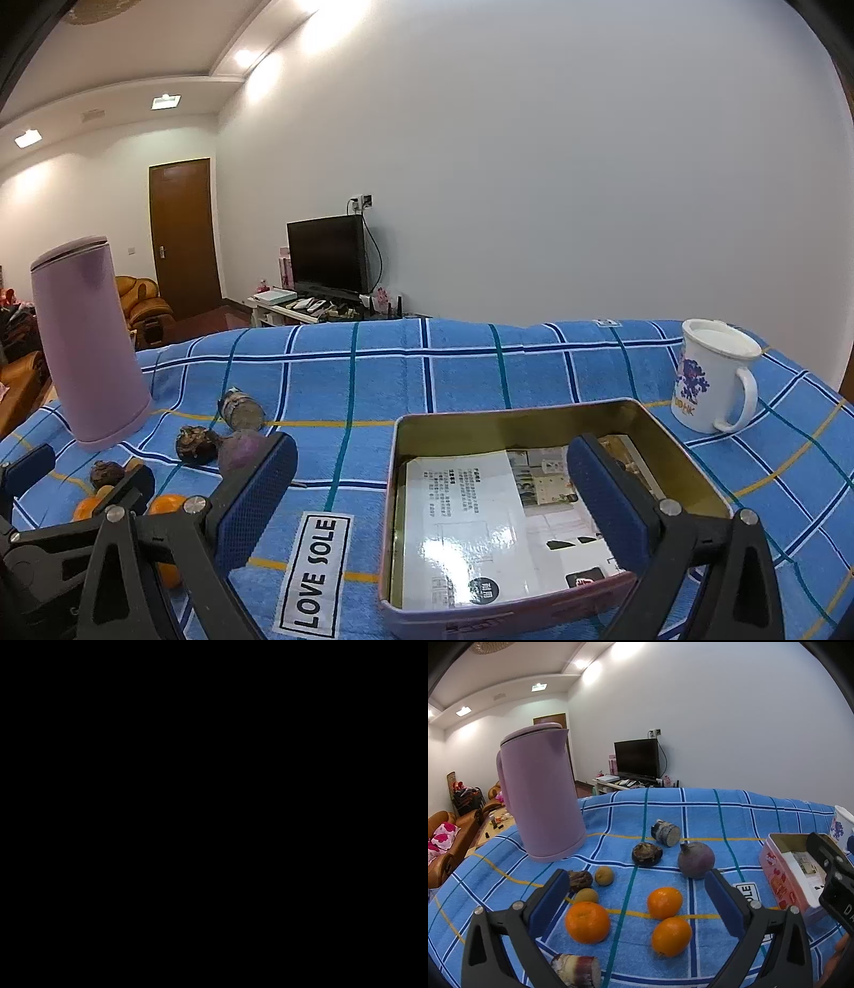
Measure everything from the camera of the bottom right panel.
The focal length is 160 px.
[request] Camera-wise, point 694,950 or the blue checked cloth at 707,815, which is closer?
A: the blue checked cloth at 707,815
B: point 694,950
[reply] B
[request] How far is the blue checked cloth at 707,815 located from point 596,891?
A: 25.0 cm
B: 14.9 cm
C: 8.9 cm
D: 5.3 cm
[reply] A
[request] is point 669,699 further away than 300 cm from cam
A: No
B: Yes
[reply] A
[request] Assess if point 610,745 is at a larger distance from the camera than point 702,798.
A: No
B: Yes
[reply] B
[request] Point 596,891 and point 548,715: which one is nearer to the camera?
A: point 548,715
B: point 596,891
[reply] B
[request] Looking at this photo, what's the depth of point 620,710?
A: 124.6 cm
B: 192.0 cm
C: 455.8 cm
D: 295.8 cm
[reply] B
[request] How much distance lies between point 702,798 and point 669,699, point to point?
A: 160.5 cm
B: 258.1 cm
[reply] A
